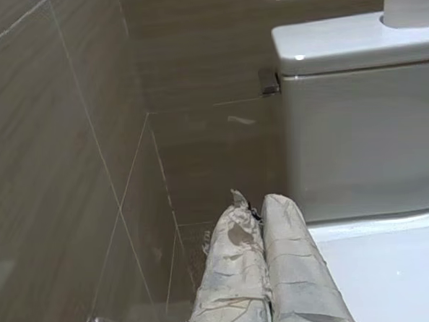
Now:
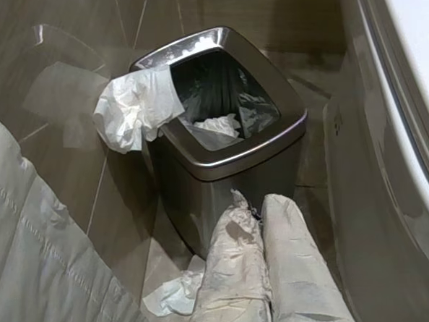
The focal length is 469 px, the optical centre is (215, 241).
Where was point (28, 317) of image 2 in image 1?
out of view
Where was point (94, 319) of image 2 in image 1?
out of view
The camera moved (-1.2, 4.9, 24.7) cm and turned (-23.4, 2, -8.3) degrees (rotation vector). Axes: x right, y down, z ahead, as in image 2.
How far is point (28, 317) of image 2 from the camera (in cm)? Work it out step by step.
Match in image 1: out of view, so can't triangulate
Depth: about 20.9 cm
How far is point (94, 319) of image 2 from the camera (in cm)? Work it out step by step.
Match in image 1: out of view, so can't triangulate
Depth: about 28.5 cm
